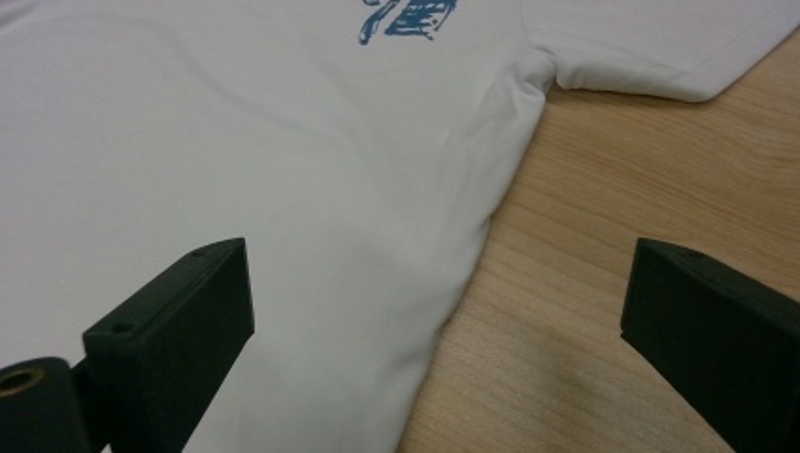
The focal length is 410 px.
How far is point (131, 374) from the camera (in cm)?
5.7
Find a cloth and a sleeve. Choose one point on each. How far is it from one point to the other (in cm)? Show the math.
Cloth: at (310, 127), depth ≈ 18.4 cm
Sleeve: at (659, 48), depth ≈ 17.9 cm
Gap across the image ≈ 15.8 cm
Depth gap = 18.4 - 17.9 = 0.5 cm
Straight-line distance = √(gap across the image² + depth gap²) = √(15.8² + 0.5²) = 15.8 cm
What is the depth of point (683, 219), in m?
0.145
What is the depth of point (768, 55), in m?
0.174
